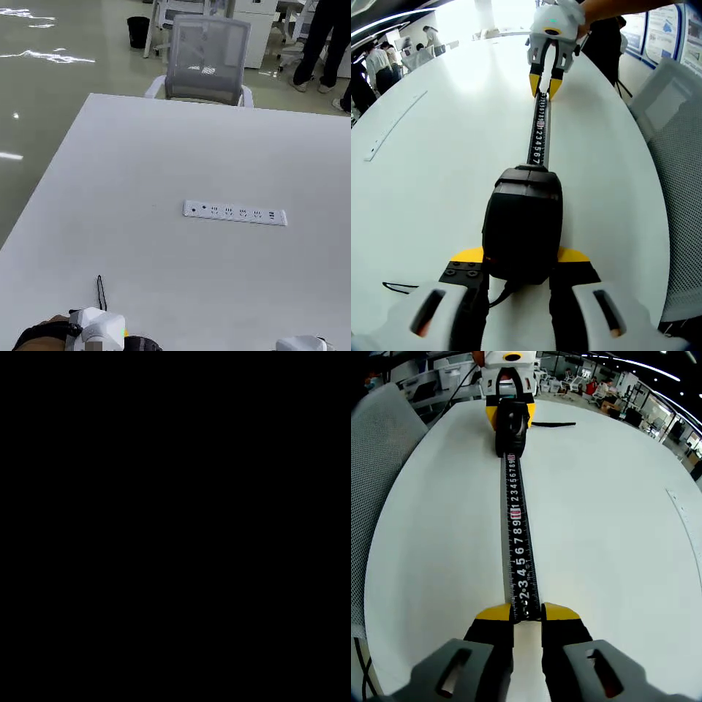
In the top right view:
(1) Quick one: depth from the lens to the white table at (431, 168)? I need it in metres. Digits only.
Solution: 0.20
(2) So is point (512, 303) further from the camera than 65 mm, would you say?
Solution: yes
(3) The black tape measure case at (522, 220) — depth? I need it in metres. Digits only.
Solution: 0.07
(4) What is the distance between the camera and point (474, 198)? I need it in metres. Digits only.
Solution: 0.17
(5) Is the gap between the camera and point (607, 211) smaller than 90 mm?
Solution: no
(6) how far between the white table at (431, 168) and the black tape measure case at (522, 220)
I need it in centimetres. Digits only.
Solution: 19
